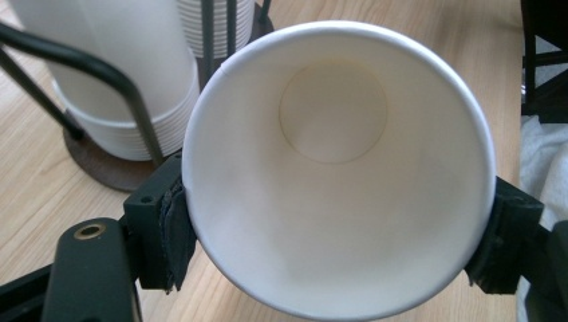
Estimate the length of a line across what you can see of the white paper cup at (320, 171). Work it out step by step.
Actual size ~ 7.6 cm
Opposite edges: (182, 171), (494, 171)
Apparent size = 494 - 182 = 312 px
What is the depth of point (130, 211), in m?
0.066
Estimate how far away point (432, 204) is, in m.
0.082
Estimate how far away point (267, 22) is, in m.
0.268
